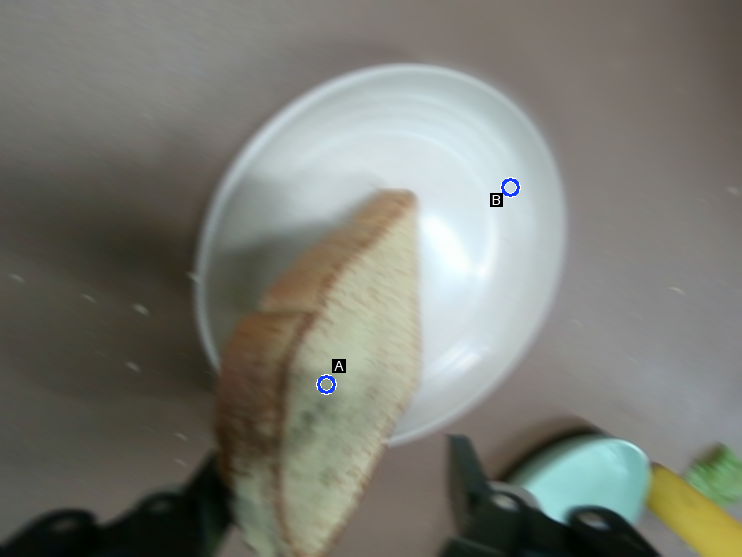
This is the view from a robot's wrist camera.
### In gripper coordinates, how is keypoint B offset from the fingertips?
I'd say 8.4 centimeters to the right, 10.7 centimeters up and 9.1 centimeters forward.

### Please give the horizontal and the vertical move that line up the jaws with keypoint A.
The offset is 0.4 centimeters to the left and 3.4 centimeters up.

